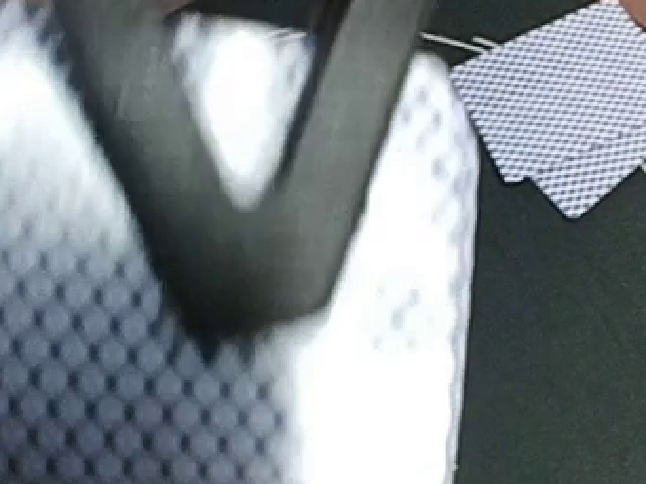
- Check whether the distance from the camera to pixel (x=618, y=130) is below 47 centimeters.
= yes
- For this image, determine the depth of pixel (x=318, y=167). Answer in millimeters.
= 64
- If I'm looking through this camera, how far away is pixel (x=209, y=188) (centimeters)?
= 6.2
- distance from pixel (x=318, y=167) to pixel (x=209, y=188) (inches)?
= 0.4
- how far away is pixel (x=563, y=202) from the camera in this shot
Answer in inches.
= 9.5
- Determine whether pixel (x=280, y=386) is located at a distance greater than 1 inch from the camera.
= yes
